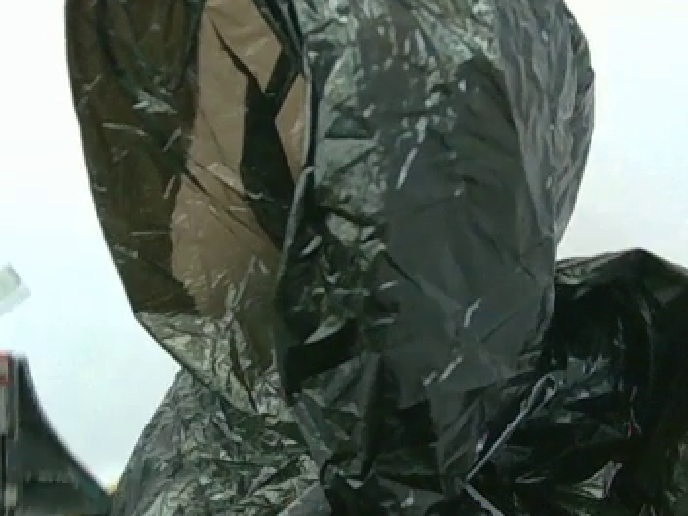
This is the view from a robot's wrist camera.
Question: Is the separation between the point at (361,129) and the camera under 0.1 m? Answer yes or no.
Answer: Yes.

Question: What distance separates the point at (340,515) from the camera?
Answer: It's about 0.092 m away.

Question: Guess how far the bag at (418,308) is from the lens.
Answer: Maybe 0.082 m.

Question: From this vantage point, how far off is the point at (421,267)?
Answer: Looks like 0.082 m.

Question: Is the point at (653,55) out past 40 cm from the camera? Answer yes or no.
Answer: Yes.

